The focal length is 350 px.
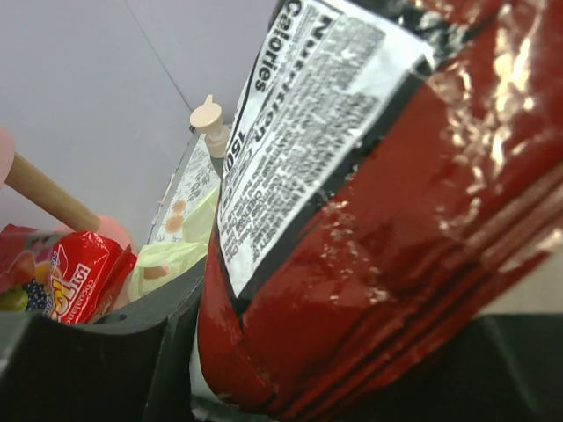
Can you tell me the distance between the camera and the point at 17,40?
1.474 ft

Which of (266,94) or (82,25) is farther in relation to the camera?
(82,25)

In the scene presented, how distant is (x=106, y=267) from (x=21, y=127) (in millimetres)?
277

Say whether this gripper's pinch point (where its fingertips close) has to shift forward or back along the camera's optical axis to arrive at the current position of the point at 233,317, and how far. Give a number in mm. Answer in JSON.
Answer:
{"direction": "back", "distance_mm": 87}

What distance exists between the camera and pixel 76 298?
0.310m

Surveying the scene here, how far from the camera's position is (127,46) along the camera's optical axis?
626mm

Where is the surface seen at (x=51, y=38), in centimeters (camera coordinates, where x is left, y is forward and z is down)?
(32.2, 49.2, -25.4)

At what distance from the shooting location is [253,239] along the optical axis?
0.061 m

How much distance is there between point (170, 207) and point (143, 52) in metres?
0.305

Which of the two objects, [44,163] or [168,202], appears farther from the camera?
[168,202]

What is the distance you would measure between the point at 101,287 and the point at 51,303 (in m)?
0.047

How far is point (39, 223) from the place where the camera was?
0.428 metres

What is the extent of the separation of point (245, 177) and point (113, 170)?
614mm

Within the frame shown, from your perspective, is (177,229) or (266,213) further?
(177,229)

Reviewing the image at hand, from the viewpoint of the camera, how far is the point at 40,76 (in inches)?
18.85

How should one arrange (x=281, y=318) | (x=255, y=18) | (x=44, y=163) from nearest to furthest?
(x=281, y=318) → (x=44, y=163) → (x=255, y=18)

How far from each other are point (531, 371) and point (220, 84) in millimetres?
774

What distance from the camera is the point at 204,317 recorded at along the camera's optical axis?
7.6 centimetres

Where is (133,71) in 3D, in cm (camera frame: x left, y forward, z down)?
(26.5, 64.3, -26.8)

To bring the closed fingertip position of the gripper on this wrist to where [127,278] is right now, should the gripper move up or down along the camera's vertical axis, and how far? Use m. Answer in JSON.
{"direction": "down", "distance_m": 0.047}

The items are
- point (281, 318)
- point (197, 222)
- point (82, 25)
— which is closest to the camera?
point (281, 318)

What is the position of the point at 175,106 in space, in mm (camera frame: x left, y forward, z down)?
(220, 765, -239)

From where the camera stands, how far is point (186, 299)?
89 millimetres

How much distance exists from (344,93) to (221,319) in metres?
0.046

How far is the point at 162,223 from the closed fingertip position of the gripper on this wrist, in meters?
0.566

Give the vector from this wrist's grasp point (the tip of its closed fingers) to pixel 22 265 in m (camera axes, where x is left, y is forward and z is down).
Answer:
(0.247, 0.186, 0.033)

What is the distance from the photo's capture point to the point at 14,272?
1.098 ft
